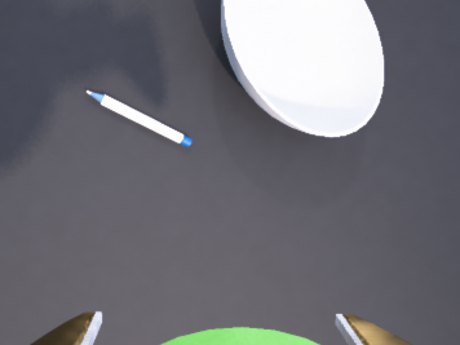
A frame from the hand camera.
Q1. Which way should you move, and how far in each direction, so you point directly at the pen at (141, 119) in cm?
A1. left 4.8 cm; up 6.8 cm

Q2. If you want to line up with the bowl at (301, 38), is it a left or a right move?
A2. right

Q3. Advance the TCP 14 cm along its approach direction: would it remain short of the bowl at (301, 38)?
A3. yes

Q4. Work out how far left or right the point at (67, 206) is from the claw. (in cm)
A4. left 9.3 cm

